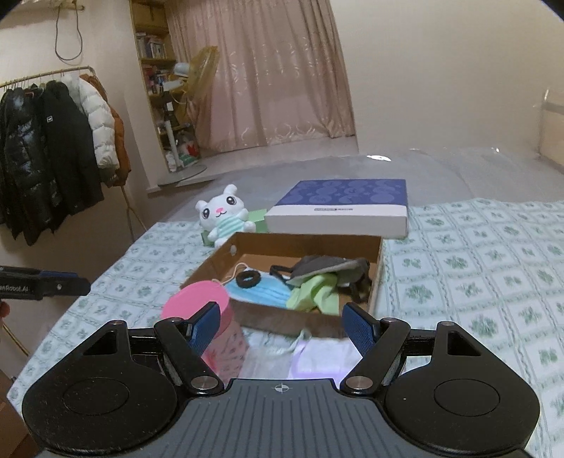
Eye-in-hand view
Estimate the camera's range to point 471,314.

13.2in.

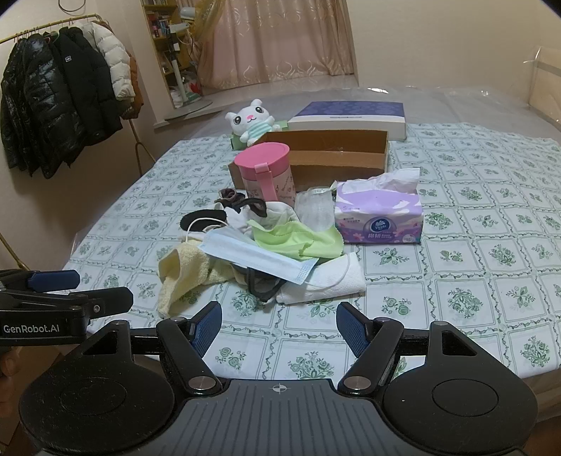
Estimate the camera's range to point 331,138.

26.2in.

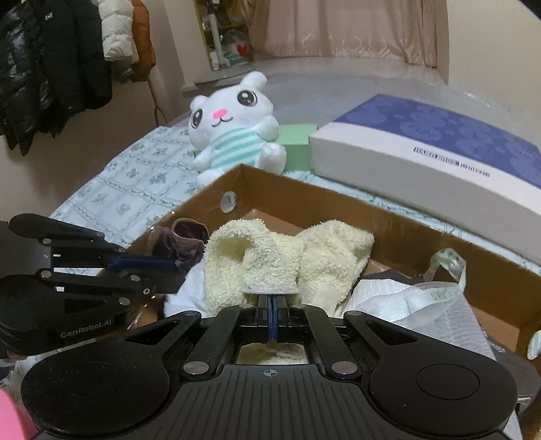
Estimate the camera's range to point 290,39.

59.0in.

